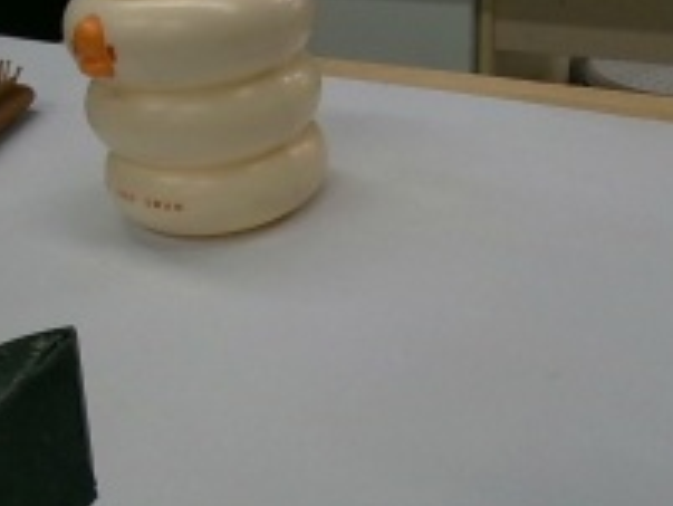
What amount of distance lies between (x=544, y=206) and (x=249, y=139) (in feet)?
0.434

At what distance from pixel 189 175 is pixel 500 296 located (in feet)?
0.444

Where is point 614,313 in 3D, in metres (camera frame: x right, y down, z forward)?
(0.097, 0.021, 0.252)

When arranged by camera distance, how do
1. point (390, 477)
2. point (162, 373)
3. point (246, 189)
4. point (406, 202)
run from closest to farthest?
point (390, 477) < point (162, 373) < point (246, 189) < point (406, 202)

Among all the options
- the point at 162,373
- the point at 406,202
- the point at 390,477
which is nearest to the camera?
the point at 390,477

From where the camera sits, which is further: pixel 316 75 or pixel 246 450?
pixel 316 75

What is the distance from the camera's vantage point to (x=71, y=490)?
86mm

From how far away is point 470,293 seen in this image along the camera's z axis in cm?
27.0

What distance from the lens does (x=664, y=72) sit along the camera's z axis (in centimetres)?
181.1

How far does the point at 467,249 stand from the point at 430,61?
4.408 ft

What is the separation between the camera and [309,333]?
0.258 metres

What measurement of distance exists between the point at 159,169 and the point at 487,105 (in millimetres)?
214

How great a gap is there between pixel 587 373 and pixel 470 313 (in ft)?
0.157

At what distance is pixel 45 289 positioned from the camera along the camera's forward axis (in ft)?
0.980

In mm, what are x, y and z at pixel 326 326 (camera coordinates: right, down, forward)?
(-3, 27, 260)

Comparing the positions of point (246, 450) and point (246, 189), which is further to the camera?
point (246, 189)

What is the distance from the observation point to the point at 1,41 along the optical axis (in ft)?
2.213

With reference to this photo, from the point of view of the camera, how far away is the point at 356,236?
0.315 m

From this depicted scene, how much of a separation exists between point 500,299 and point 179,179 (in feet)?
0.456

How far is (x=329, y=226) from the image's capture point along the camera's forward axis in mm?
325

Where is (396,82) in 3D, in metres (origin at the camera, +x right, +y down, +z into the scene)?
(0.042, -0.118, 0.516)

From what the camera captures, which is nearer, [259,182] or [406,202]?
[259,182]

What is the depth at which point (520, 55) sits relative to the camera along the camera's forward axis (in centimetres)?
153.8
